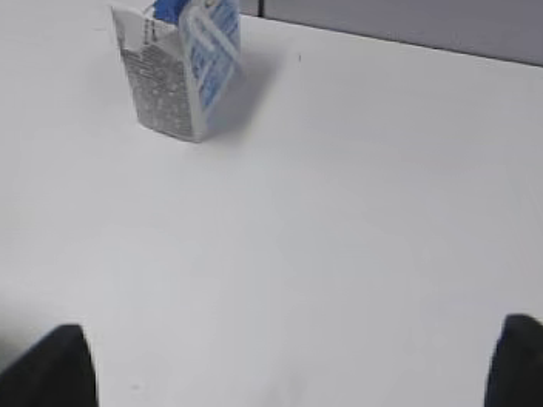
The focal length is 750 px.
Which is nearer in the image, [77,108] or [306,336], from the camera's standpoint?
[306,336]

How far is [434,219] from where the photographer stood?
414 mm

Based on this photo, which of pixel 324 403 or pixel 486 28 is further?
pixel 486 28

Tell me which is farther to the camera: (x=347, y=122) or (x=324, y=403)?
(x=347, y=122)

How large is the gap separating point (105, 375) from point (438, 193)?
0.203 m

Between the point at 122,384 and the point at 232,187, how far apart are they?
0.397 ft

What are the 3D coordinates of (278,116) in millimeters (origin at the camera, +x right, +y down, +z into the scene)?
(4, -51, 444)

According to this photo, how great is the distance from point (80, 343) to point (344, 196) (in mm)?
316

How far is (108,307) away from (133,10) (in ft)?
0.489

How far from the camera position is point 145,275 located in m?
0.400

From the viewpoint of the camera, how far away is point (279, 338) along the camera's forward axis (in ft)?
1.262

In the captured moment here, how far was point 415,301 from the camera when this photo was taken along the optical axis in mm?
393

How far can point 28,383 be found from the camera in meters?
0.098

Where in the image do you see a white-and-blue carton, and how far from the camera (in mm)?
(182, 33), 356 mm

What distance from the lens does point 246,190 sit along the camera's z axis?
422 mm

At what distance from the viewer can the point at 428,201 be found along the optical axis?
418 mm

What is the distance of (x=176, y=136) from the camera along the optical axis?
0.435 m

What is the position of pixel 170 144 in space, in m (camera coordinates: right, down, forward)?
(-0.057, -0.034, 0.436)
